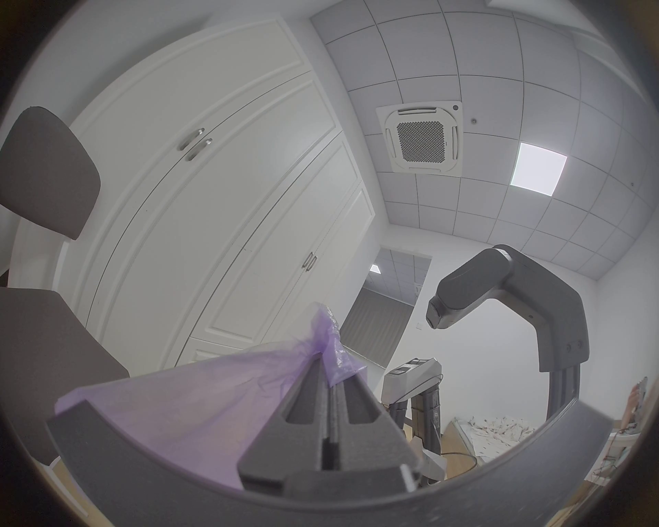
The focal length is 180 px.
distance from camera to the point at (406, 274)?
around 4684 millimetres

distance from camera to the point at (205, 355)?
around 649 millimetres

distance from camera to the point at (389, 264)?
around 4747 millimetres

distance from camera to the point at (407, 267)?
around 4349 millimetres

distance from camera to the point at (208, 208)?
around 547 millimetres

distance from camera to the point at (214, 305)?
around 652 millimetres

